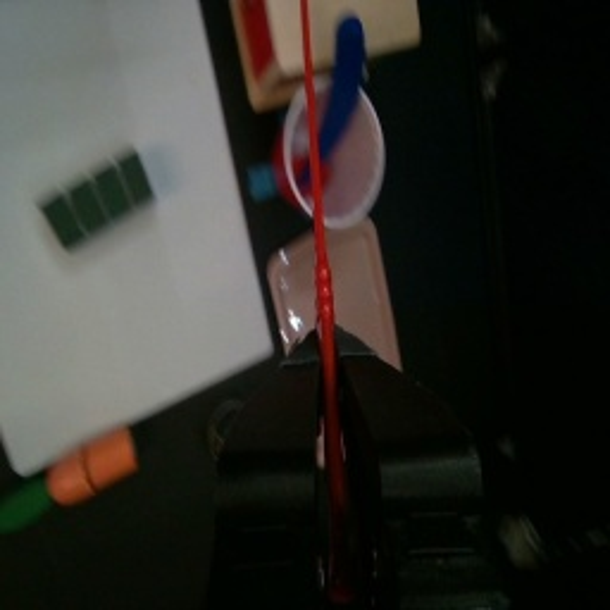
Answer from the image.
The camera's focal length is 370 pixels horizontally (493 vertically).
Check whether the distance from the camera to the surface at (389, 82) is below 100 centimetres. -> Yes.
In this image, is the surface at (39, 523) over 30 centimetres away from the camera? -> Yes.
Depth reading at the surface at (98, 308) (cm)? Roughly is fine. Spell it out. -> Thirty-eight centimetres.
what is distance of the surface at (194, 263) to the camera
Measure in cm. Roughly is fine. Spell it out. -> Forty-one centimetres.
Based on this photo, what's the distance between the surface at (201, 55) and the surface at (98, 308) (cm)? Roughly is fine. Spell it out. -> Twenty-two centimetres.
